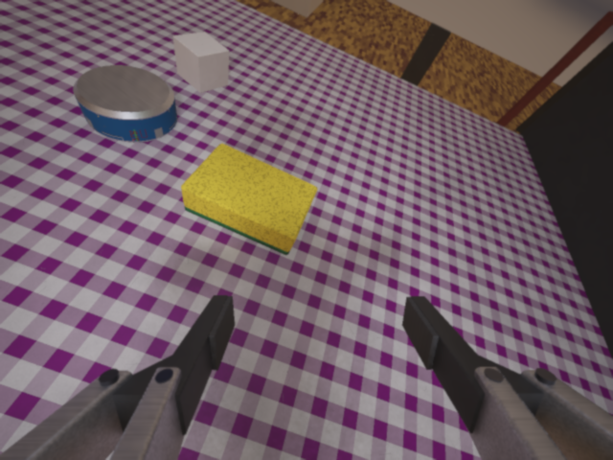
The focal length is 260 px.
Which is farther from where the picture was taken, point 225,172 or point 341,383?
point 225,172

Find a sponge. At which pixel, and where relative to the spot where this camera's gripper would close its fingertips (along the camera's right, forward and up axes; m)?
(249, 197), offset (-0.056, 0.109, 0.065)

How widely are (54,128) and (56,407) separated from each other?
24.3cm

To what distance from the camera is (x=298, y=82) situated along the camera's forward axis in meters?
0.419

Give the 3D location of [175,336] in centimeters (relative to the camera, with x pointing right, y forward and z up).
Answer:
(-9.4, 18.5, -7.7)

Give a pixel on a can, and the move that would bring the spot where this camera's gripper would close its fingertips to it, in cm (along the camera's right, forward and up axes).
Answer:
(126,103), offset (-17.6, 12.6, 15.7)

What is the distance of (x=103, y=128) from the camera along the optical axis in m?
0.247

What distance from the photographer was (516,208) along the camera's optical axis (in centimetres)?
40.3

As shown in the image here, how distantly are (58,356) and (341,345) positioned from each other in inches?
7.60

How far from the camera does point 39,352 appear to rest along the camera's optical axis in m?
0.161

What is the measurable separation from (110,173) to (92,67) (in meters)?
0.172

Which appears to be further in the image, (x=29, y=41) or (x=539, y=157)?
(x=539, y=157)

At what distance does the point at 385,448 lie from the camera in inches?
7.28

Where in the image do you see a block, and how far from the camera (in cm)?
(201,60), 30.7 cm

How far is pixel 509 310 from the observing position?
0.287 meters

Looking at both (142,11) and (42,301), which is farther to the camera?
(142,11)

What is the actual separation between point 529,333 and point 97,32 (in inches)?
25.36

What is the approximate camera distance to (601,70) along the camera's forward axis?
44.7 cm

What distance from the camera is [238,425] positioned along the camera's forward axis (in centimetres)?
16.9

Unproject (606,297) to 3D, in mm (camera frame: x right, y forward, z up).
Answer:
(370, 318, -83)
